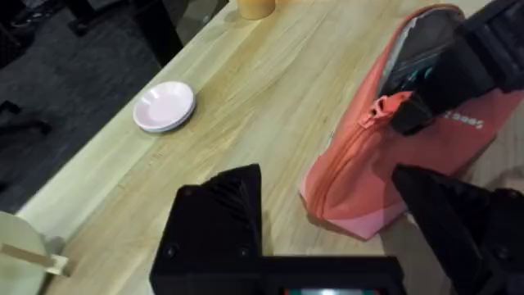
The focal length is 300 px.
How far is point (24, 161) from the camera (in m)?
1.658
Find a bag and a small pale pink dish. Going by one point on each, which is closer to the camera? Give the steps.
Bag: at (348, 192), depth ≈ 22.7 cm
Small pale pink dish: at (164, 107), depth ≈ 38.3 cm
Comparison: 22.7 < 38.3
Answer: bag
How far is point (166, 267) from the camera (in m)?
0.130
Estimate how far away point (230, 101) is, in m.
0.379
